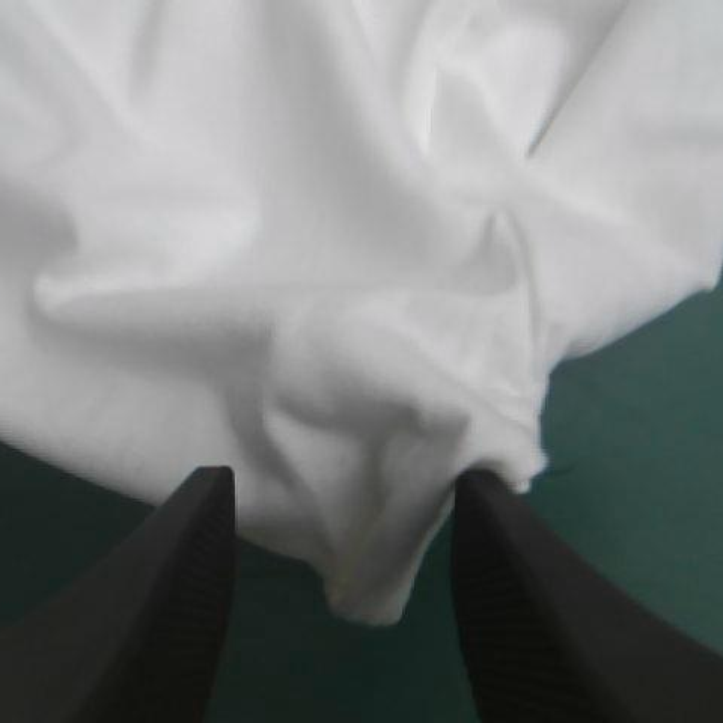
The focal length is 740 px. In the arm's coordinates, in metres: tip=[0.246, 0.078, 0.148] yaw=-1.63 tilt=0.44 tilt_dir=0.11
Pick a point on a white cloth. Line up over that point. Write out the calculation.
White cloth: at (576, 151)
Going straight down, the gripper lands at: (361, 472)
Error right in the image ~ 0.050 m
Error up in the image ~ 0.078 m
Image right, in the arm's axes = (cos(yaw), sin(yaw)) = (cos(-1.63), sin(-1.63)) = (-0.059, -0.998)
Image up, in the arm's axes = (-sin(yaw), cos(yaw)) = (0.998, -0.059)
Move = error right * image right + error up * image up = 0.050 * (-0.059, -0.998) + 0.078 * (0.998, -0.059) = (0.075, -0.055) m
Target = tip + move = (0.246, 0.078) + (0.075, -0.055) = (0.321, 0.023) m
Length of the move = sqrt(0.075**2 + (-0.055)**2) = 0.093 m
Lined up to begin with (within 0.02 m)? 0.093 >= 0.02, so no
